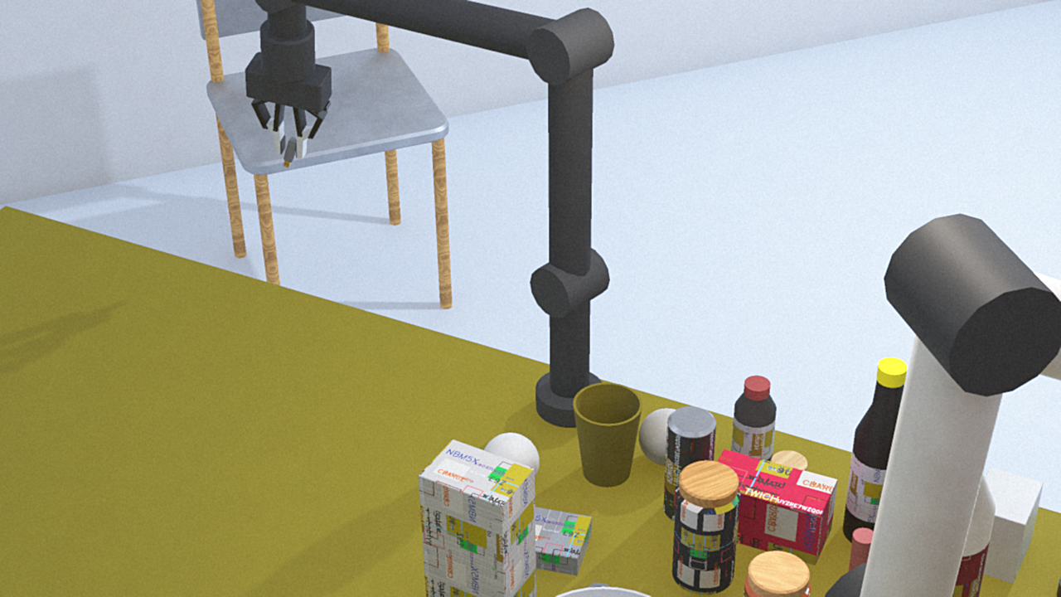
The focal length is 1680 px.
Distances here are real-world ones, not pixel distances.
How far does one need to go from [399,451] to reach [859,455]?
0.547m

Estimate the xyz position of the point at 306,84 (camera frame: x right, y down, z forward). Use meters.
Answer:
(-0.288, -0.275, 2.158)

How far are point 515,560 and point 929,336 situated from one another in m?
0.590

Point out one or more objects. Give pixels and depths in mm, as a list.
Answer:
- cup (607, 431): 1880 mm

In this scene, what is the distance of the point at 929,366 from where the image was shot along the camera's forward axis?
129.7 cm

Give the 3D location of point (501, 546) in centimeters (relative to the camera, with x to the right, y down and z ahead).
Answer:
(-2.8, 24.6, 166.6)

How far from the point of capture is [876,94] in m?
4.561

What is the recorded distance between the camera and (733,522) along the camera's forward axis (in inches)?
68.69

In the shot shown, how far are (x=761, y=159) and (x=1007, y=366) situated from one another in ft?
10.017

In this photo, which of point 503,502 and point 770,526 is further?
point 770,526

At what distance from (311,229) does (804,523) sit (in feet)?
7.906

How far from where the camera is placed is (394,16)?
192.8cm

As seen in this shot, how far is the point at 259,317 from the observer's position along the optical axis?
2.229m

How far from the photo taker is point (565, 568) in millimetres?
1820

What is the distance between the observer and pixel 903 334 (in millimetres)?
3653

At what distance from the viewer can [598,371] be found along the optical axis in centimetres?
355.6

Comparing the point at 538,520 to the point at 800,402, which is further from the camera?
the point at 800,402

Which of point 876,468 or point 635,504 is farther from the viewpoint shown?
point 635,504
